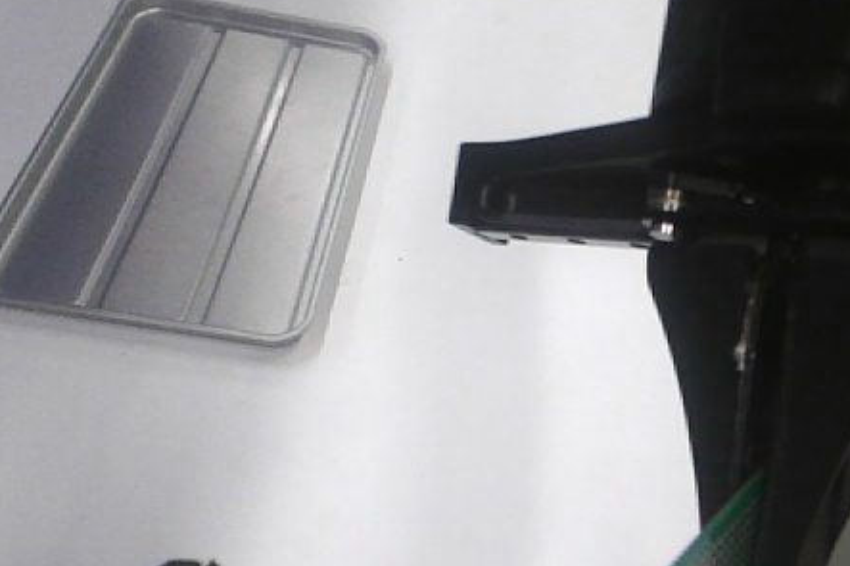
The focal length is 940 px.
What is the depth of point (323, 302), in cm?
43.6
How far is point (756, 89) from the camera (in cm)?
15.0
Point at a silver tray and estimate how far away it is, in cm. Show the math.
Location: (177, 202)
Edges: (40, 140), (349, 200)
Size in pixels = √((349 - 40)² + (200 - 140)²) = 315 px
Real size ≈ 14.8 cm
Depth = focal length · real size / size in pixels = 940 · 14.8 / 315 = 44.2 cm
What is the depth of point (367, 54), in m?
0.55
